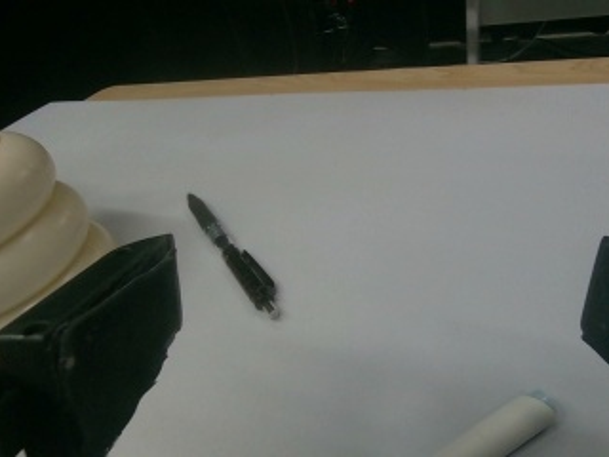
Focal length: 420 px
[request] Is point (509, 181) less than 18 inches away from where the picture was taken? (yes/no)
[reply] yes
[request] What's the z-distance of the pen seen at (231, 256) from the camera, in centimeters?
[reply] 25 centimeters
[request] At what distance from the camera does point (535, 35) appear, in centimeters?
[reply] 167 centimeters
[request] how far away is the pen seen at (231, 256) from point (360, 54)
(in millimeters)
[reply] 2002 millimeters
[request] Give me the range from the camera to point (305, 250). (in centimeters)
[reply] 25 centimeters
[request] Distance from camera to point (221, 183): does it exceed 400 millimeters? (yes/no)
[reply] no
